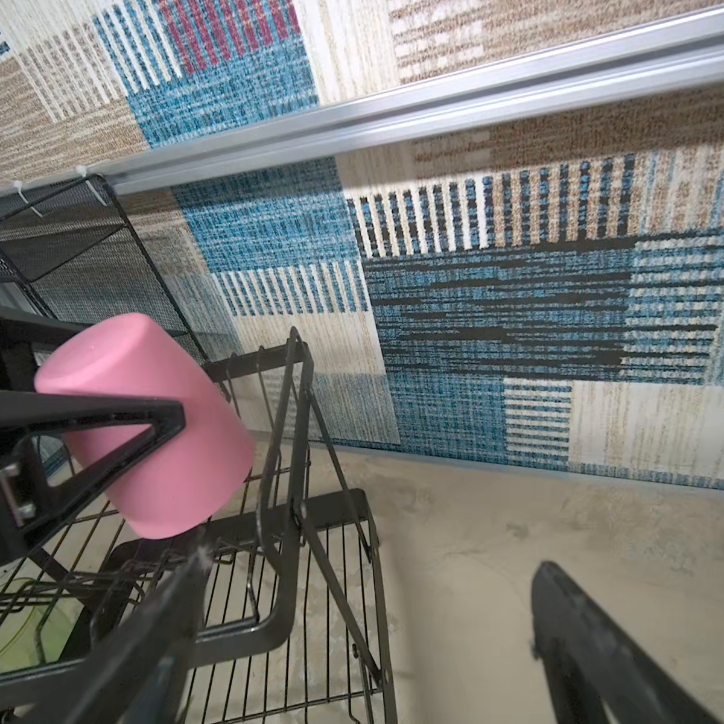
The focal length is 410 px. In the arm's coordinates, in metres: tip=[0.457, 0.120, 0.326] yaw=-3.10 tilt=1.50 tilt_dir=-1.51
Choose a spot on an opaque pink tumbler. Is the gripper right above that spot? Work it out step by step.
Opaque pink tumbler: at (123, 358)
Spot straight below the gripper: below the picture
Gap right in the picture ≈ -0.114 m
Gap up in the picture ≈ 0.106 m
Picture right, in the arm's axes = (cos(yaw), sin(yaw)) = (cos(-3.10), sin(-3.10)) = (-0.999, -0.042)
Picture up, in the arm's axes = (-sin(yaw), cos(yaw)) = (0.042, -0.999)
Move = gap right × picture right + gap up × picture up = -0.114 × (-0.999, -0.042) + 0.106 × (0.042, -0.999) = (0.118, -0.101) m
Target = tip + move = (0.457, 0.120) + (0.118, -0.101) = (0.575, 0.019) m
Distance to move = √(0.118² + (-0.101)²) = 0.155 m
Lined up (within 0.02 m)? 0.155 ≥ 0.02, so no
